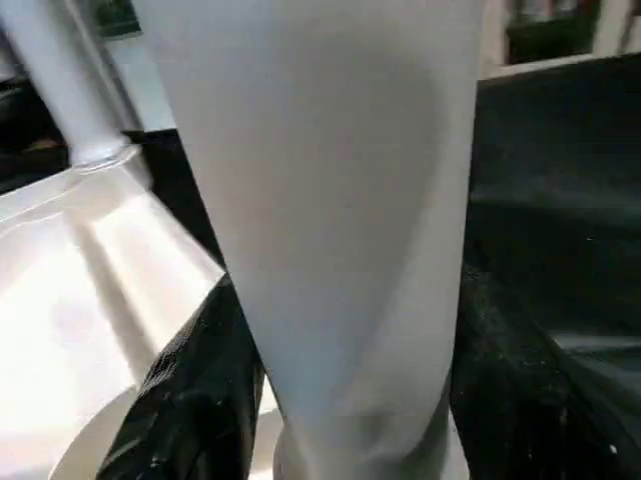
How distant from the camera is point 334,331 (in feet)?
0.198

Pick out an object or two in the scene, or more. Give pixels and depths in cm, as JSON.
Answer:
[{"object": "white table leg", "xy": [331, 200], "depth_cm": 5.0}]

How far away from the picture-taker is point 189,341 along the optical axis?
0.065 m

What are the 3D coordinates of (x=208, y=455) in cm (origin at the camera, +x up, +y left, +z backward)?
(-3.3, 1.8, -6.2)

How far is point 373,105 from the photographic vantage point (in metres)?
0.044

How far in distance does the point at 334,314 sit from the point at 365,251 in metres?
0.012

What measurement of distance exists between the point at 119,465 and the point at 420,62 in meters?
0.062

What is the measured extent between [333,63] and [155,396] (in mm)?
51

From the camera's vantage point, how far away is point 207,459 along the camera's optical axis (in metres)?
0.062

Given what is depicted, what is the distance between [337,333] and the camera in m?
0.061

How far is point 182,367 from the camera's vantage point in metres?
0.060

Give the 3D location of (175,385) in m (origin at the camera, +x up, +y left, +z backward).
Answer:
(-0.021, 0.022, -0.058)

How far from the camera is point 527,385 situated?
0.182ft

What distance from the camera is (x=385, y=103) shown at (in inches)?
1.75
